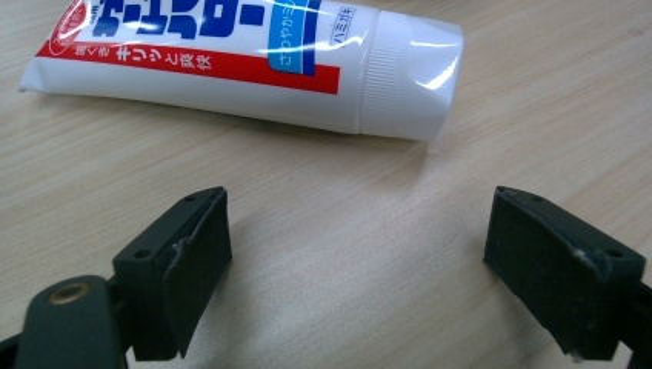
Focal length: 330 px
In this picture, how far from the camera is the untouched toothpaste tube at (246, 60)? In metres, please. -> About 0.098 m.
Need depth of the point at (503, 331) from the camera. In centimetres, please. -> About 9.3 cm.
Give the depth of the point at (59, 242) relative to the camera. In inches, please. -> About 4.1 in.
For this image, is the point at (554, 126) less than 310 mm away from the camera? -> Yes.
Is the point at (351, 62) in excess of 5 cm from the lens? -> Yes.
